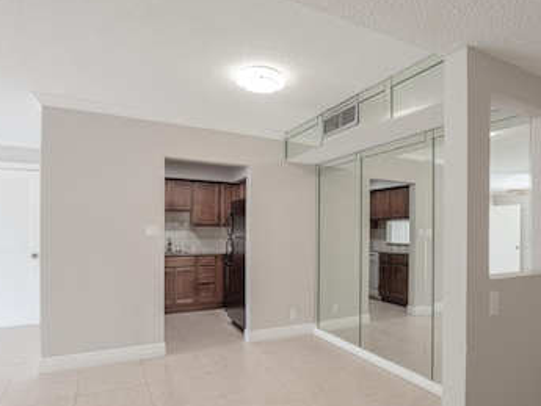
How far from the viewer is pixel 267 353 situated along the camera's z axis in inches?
141

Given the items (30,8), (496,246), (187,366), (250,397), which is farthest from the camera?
(496,246)

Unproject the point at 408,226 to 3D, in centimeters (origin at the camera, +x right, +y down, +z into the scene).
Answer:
(194, 36, 439)

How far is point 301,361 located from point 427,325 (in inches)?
55.0

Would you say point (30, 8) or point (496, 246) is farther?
point (496, 246)

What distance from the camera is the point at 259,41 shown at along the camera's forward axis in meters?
2.24

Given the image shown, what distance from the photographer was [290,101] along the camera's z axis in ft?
10.5

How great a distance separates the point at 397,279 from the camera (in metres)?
4.94

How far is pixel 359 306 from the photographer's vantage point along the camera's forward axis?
3807mm

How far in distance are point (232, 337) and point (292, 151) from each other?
2491 mm

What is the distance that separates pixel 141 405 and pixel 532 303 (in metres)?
2.81

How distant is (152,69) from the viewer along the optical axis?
274 cm

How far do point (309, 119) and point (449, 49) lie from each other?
208cm

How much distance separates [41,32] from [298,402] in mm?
3057

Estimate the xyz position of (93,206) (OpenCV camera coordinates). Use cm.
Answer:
(-170, 7, 351)

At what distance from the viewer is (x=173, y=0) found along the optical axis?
1.92m

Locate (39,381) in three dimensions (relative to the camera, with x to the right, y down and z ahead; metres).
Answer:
(-2.01, 1.62, 3.04)

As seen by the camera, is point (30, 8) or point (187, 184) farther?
point (187, 184)

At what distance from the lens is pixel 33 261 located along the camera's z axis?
16.5ft

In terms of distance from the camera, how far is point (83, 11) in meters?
2.07

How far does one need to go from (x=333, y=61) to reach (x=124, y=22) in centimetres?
130

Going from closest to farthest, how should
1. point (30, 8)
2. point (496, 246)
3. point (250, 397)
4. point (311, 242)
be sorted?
point (30, 8)
point (250, 397)
point (311, 242)
point (496, 246)

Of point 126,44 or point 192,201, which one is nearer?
point 126,44
